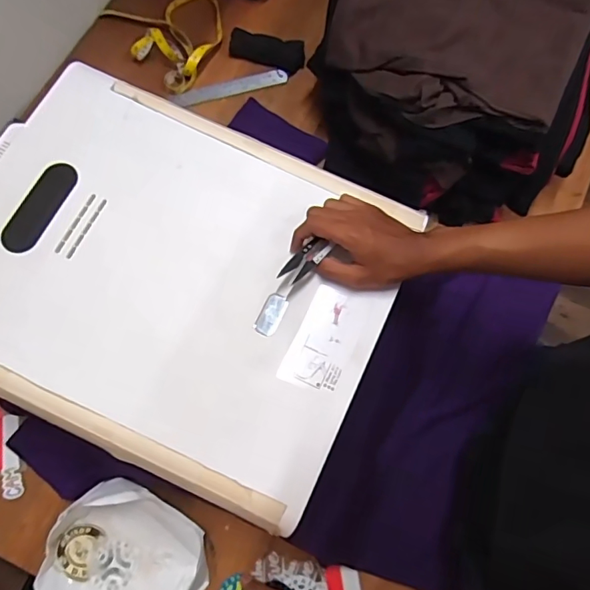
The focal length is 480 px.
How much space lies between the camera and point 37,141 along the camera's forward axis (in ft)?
1.960

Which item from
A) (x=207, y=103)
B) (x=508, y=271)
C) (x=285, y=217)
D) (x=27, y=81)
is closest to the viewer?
(x=508, y=271)

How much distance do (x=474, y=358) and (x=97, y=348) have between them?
0.495 metres

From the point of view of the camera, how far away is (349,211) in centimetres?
53.8

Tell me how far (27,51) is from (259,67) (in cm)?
48.0

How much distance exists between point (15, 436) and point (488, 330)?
2.192 feet

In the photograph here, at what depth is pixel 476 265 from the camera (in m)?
0.499

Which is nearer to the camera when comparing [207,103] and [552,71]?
[552,71]

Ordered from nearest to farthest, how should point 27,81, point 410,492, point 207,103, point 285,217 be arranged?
point 285,217, point 410,492, point 207,103, point 27,81

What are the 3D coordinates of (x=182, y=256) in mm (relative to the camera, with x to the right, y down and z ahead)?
(-133, -45, 574)

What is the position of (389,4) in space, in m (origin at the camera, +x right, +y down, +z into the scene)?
(0.131, -0.403, 0.676)

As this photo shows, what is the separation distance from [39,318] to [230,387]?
0.737 ft

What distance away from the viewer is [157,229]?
0.583 m

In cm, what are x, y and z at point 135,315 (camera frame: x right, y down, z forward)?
(-17.8, 2.3, 54.3)

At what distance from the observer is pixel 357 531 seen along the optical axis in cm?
61.7

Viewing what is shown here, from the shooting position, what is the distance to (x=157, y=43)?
0.809m

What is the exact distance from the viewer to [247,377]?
0.528 m

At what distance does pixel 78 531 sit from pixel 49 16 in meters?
0.917

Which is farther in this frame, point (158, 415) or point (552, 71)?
point (552, 71)

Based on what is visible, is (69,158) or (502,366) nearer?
(69,158)

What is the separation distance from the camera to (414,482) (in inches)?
25.80

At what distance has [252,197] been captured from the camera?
1.944ft

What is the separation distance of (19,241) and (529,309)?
0.653 metres
